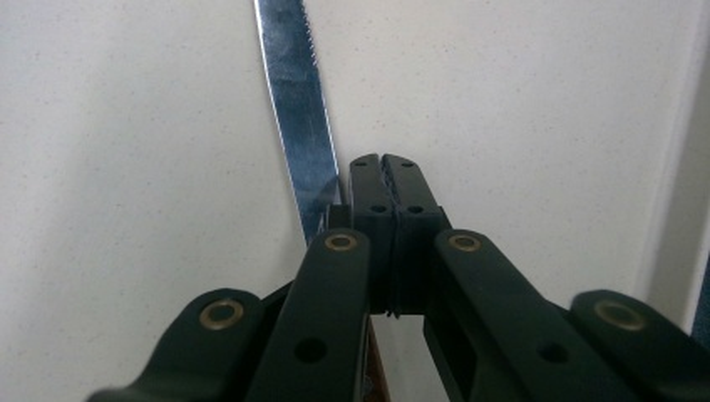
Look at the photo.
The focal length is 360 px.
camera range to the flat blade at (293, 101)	0.11 meters.
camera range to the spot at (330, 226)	0.08 meters.
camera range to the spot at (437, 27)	0.12 meters.
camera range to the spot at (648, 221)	0.12 meters.
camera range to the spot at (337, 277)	0.06 meters.
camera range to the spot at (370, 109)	0.11 meters.
